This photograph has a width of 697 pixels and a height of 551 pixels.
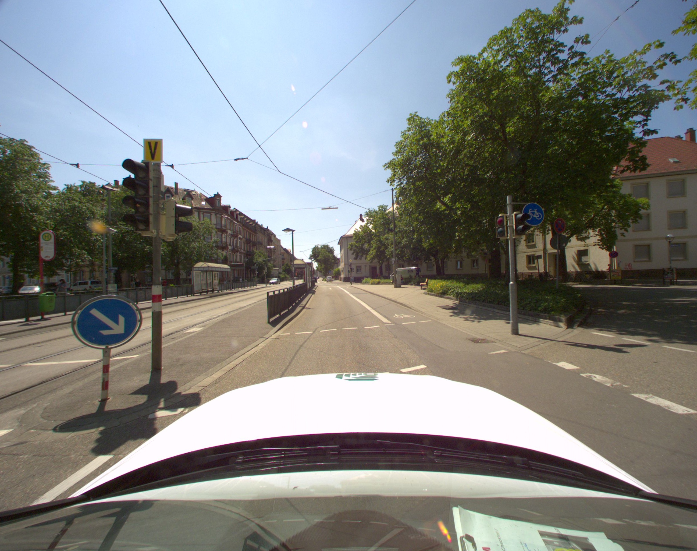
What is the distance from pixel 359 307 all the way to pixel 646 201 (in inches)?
1075

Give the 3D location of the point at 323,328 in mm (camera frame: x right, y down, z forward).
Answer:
(-909, 1605, 7817)

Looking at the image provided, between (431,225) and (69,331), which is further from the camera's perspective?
(431,225)

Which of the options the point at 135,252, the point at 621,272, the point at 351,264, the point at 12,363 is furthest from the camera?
the point at 351,264

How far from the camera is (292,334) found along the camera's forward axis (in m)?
7.04

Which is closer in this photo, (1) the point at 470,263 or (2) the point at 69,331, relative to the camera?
(2) the point at 69,331

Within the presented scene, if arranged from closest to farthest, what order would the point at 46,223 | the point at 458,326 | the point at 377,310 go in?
1. the point at 458,326
2. the point at 377,310
3. the point at 46,223

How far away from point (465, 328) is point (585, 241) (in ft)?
106

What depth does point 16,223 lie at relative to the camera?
1666 cm

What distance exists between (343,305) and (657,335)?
10.7m

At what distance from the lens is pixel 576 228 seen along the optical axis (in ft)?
78.4

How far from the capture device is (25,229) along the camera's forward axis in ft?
55.7

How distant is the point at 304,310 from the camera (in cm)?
1178

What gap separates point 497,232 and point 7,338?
13.9 m

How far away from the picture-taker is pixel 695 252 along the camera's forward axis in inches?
976

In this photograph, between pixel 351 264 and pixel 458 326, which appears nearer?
pixel 458 326

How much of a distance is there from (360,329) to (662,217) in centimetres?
3542

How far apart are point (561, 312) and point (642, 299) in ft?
26.0

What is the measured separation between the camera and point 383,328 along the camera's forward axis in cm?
773

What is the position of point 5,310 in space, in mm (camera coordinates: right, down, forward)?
(-12285, 1278, 9202)

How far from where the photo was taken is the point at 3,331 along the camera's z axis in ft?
25.7

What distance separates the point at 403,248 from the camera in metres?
31.2

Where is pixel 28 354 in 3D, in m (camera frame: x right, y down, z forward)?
(-6.98, 1.71, 5.59)
